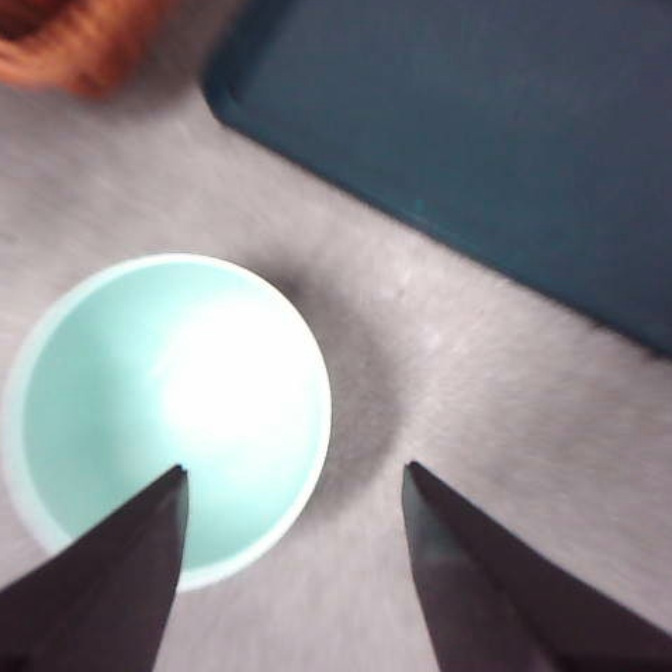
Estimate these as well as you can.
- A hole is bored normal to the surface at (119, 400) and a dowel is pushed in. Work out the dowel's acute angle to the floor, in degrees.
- 34°
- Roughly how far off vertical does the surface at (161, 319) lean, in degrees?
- 16°
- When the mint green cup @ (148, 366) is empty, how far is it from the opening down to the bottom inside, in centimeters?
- 5.9 cm
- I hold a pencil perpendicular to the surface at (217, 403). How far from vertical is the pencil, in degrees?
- 1°
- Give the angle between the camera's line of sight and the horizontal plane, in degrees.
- 75°
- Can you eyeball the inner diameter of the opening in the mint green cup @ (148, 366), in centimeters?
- 11.0 cm
